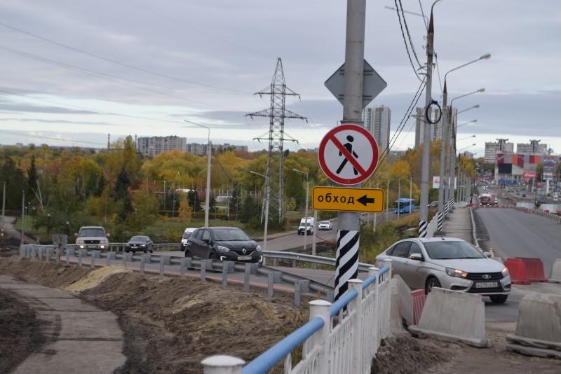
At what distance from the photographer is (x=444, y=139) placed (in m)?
42.8

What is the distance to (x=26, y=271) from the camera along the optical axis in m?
32.2

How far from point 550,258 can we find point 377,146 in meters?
30.4

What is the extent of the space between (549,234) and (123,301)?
143 ft

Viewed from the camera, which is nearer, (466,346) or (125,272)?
(466,346)

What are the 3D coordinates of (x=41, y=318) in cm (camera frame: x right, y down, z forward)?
(-574, 316, 1666)

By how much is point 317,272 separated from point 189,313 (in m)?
12.2

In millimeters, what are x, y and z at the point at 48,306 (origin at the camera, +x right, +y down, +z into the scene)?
(-6376, 3289, 19047)

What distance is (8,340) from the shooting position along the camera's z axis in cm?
1370

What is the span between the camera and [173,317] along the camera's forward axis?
1603 cm

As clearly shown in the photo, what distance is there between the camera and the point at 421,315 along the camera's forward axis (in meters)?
12.0

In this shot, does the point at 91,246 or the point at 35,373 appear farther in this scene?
the point at 91,246

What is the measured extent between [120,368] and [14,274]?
75.8ft

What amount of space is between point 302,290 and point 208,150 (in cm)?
2658

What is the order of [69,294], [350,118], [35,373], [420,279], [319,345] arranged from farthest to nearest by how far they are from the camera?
[69,294] > [420,279] > [35,373] > [350,118] > [319,345]

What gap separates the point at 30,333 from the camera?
14.5 meters

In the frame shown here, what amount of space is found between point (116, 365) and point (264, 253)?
702 inches

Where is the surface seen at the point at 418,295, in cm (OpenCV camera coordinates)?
(254, 199, 1269)

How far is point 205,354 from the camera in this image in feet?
39.6

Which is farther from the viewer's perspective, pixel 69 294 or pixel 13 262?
pixel 13 262

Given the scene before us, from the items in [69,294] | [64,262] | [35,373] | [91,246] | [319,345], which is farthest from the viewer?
[91,246]

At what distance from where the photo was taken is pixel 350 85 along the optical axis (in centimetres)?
923

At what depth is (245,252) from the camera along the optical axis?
24.6 metres
